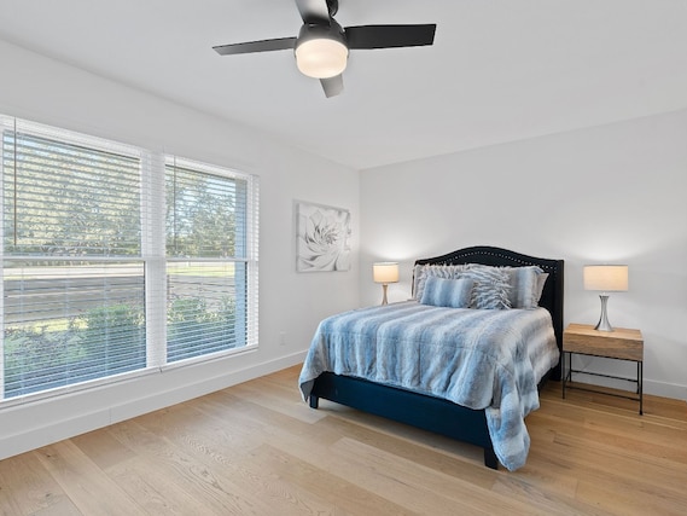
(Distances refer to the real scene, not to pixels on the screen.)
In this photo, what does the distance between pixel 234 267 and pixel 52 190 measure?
1.59m

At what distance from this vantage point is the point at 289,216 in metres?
4.21

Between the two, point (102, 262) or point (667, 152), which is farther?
point (667, 152)

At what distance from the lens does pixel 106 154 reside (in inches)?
108

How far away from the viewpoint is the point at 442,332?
2.47 meters

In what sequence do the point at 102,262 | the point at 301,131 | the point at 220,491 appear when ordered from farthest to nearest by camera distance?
the point at 301,131 → the point at 102,262 → the point at 220,491

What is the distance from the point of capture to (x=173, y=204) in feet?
10.2

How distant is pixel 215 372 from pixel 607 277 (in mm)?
3570

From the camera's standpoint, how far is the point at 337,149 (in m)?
4.41

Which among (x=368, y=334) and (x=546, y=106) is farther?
(x=546, y=106)

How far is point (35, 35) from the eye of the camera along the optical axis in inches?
86.4

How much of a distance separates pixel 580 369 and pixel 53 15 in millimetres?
4871

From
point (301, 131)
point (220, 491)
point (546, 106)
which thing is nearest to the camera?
point (220, 491)

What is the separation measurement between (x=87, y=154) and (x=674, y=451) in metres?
4.38

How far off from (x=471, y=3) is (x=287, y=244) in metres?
2.86

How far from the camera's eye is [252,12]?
6.54 ft

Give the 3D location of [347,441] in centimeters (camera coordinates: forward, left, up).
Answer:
(248, -2, -123)

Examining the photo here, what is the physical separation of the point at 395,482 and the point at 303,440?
72 cm

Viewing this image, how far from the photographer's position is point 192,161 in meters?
3.25

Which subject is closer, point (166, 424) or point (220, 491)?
point (220, 491)

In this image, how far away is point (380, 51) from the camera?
235cm

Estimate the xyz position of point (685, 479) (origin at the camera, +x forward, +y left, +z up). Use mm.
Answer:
(2069, -1874, -1213)

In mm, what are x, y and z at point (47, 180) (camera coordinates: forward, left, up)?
(2436, 1961, 512)
